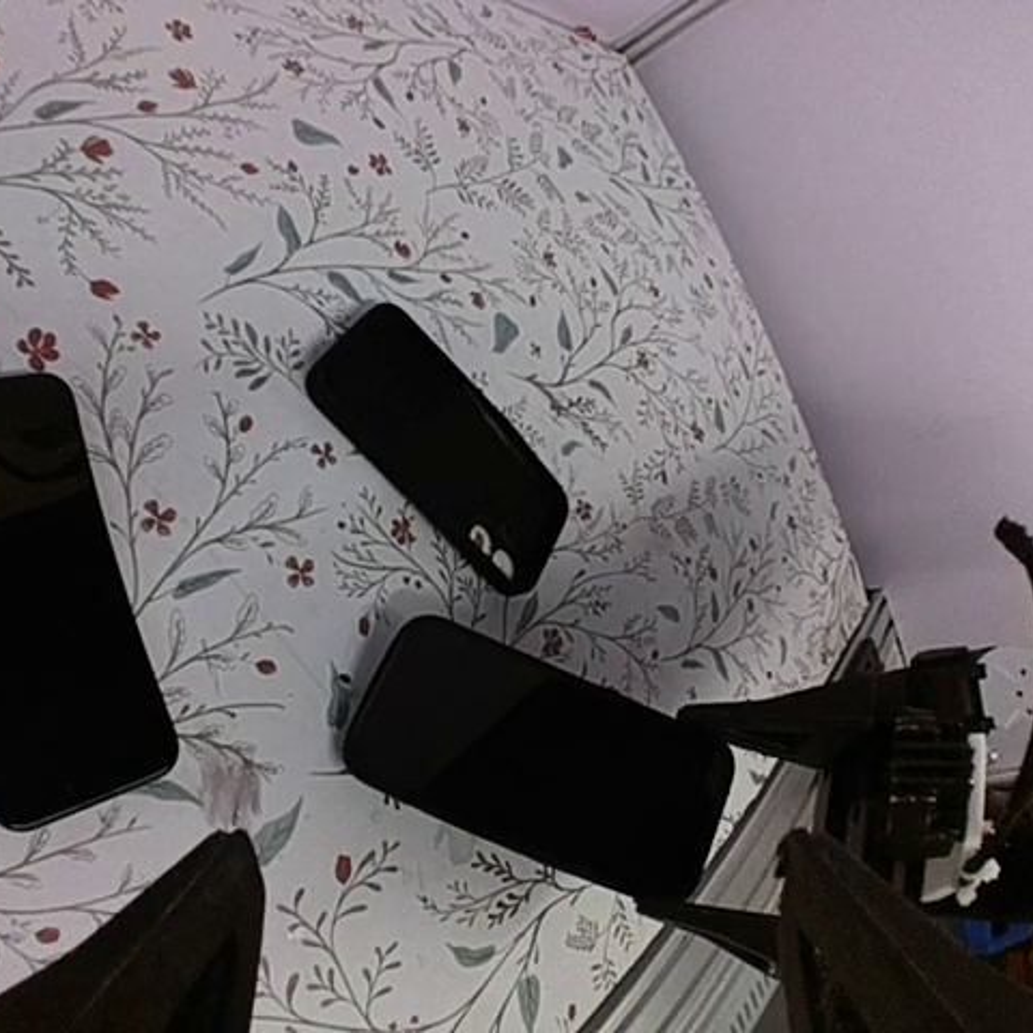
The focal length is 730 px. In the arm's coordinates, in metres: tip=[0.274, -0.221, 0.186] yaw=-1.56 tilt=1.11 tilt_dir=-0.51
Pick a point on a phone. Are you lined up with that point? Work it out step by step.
Phone: at (46, 678)
Going straight down, the gripper lands at: (143, 823)
Offset right in the image ≈ -0.042 m
Offset up in the image ≈ 0.040 m
Image right, in the arm's axes = (cos(yaw), sin(yaw)) = (cos(-1.56), sin(-1.56)) = (0.011, -1.000)
Image up, in the arm's axes = (-sin(yaw), cos(yaw)) = (1.000, 0.011)
Move = offset right * image right + offset up * image up = -0.042 * (0.011, -1.000) + 0.040 * (1.000, 0.011) = (0.040, 0.042) m
Target = tip + move = (0.274, -0.221) + (0.040, 0.042) = (0.314, -0.179) m
Length of the move = sqrt(0.040^2 + 0.042^2) = 0.058 m
Lined up (within 0.02 m)? 0.058 >= 0.02, so no
